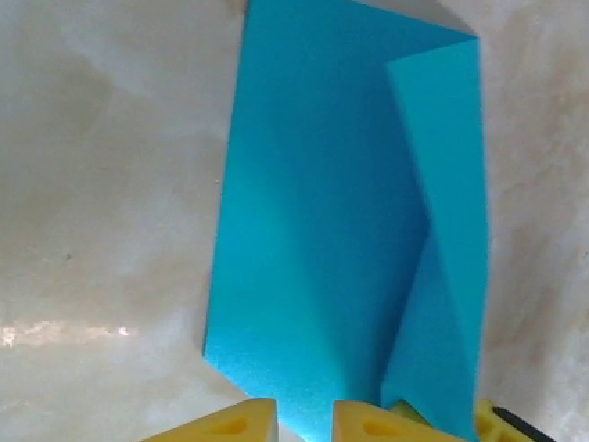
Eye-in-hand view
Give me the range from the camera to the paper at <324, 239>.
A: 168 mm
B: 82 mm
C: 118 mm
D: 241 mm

A

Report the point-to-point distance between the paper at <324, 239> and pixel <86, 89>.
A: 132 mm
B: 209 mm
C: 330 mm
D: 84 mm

D

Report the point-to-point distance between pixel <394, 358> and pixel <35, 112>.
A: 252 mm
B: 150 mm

B

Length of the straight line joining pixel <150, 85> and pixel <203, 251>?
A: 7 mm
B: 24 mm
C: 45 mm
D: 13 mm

C

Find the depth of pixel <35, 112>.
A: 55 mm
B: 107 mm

B

